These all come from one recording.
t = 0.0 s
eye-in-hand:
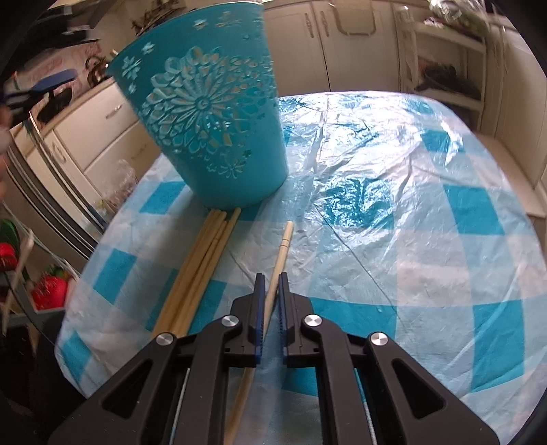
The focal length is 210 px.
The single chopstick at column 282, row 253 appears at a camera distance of 14 cm.
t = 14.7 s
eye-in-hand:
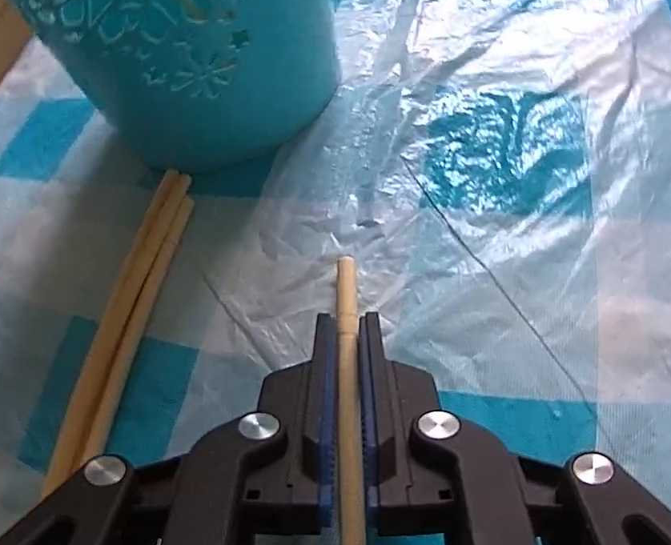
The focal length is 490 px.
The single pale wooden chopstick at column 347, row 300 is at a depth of 13 cm.
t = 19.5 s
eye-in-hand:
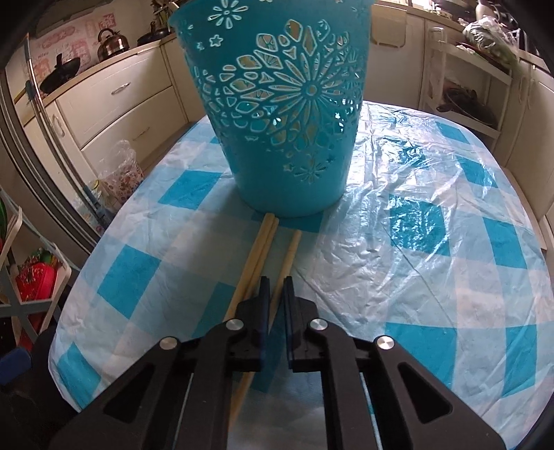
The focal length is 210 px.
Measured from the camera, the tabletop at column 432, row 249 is 13 cm away.
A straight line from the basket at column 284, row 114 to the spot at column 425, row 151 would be 22 cm long.
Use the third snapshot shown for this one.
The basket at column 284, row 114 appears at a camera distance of 9 cm.
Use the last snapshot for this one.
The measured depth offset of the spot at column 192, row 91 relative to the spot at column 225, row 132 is 99 cm.
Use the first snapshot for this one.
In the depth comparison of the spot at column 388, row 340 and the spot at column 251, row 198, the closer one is the spot at column 388, row 340.
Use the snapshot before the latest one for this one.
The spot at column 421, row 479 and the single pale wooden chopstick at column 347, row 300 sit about 6 cm from each other.
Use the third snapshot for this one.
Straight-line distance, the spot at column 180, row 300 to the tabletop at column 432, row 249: 19 cm.
